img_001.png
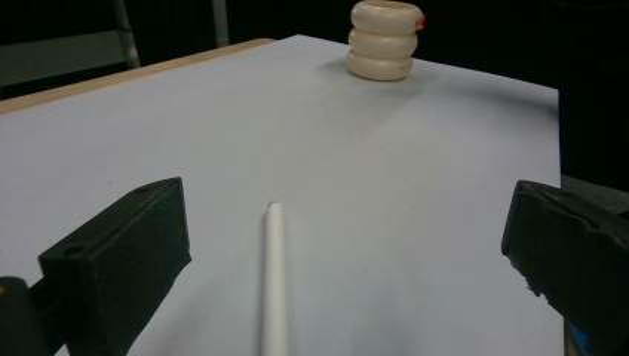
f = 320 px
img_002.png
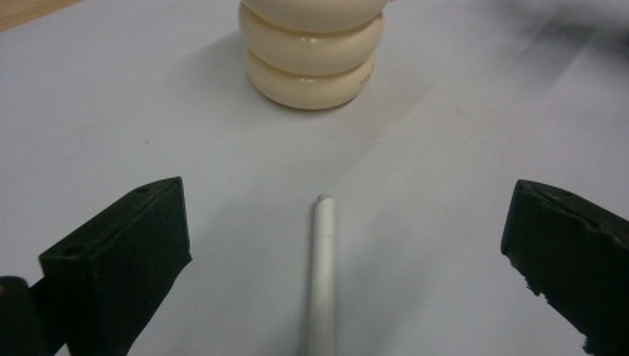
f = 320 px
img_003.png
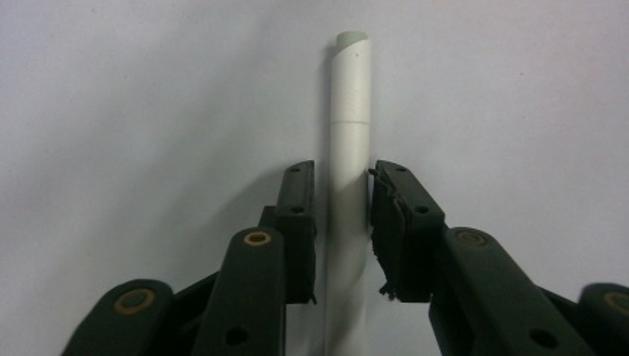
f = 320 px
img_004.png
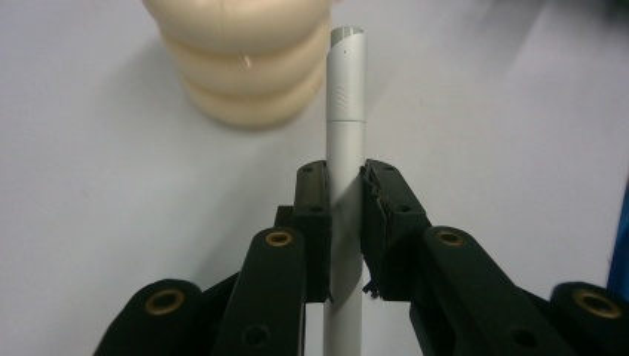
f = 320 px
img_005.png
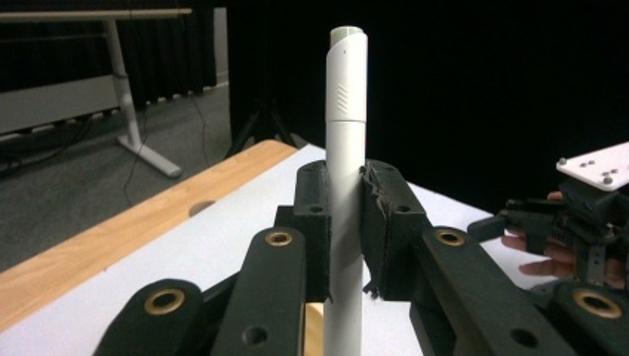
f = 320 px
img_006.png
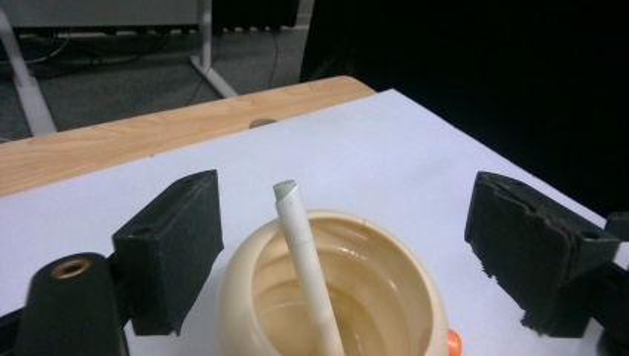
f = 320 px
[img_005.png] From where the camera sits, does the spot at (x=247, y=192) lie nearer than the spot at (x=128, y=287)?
No
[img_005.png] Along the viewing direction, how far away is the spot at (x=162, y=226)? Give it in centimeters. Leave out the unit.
44
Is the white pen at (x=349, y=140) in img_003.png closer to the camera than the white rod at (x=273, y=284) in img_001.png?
Yes
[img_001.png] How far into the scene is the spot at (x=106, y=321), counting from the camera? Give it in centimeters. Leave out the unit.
6
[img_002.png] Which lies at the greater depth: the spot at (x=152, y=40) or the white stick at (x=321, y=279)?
spot at (x=152, y=40)
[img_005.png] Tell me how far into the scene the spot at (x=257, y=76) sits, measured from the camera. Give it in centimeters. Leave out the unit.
144
